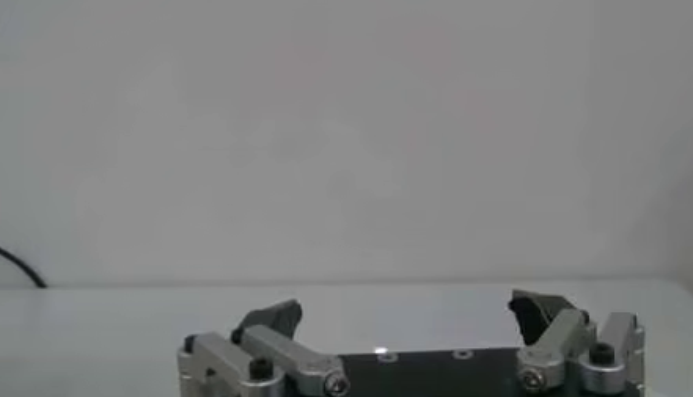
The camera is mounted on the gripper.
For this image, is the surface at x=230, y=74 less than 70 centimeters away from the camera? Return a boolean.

True

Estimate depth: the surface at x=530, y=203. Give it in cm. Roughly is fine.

Approx. 54 centimeters.

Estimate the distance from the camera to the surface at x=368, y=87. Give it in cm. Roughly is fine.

Approx. 53 centimeters.

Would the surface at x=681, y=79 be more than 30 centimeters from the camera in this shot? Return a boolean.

True

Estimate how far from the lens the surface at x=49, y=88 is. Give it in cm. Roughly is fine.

Approx. 58 centimeters.

